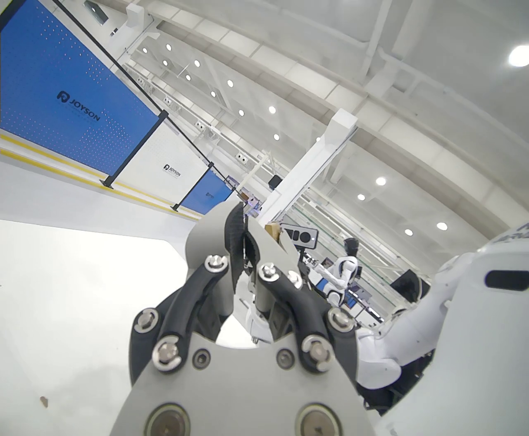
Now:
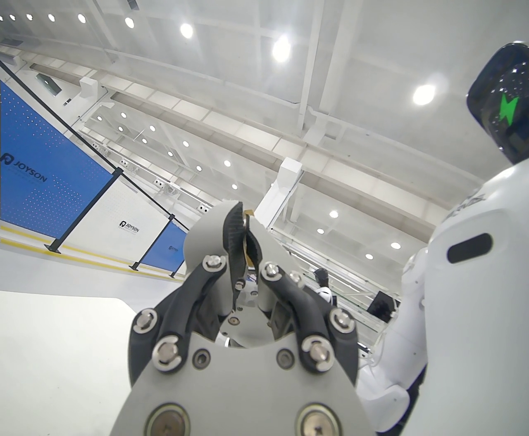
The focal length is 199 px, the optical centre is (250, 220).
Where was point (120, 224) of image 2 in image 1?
[164, 167]
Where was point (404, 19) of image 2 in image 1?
out of view
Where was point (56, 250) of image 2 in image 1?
[109, 185]
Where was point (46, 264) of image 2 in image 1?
[101, 197]
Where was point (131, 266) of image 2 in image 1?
[172, 207]
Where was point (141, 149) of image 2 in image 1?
[185, 87]
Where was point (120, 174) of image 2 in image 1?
[166, 117]
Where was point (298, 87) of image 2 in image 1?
[370, 22]
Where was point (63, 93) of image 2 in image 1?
[110, 22]
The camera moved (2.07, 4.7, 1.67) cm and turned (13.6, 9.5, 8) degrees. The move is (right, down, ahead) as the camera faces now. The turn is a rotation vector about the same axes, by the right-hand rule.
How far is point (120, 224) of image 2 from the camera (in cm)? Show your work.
In image 1: (164, 167)
Lens distortion: small
Without the rotation = (164, 167) rotated by (-13.6, -9.5, -8) degrees = (121, 228)
Shift in y = 228 - 224 = 4 px, too small to triangulate
Estimated depth ≈ 266.8 cm
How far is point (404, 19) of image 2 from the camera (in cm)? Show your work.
In image 1: out of view, so can't triangulate
Estimated depth ≈ 365.6 cm
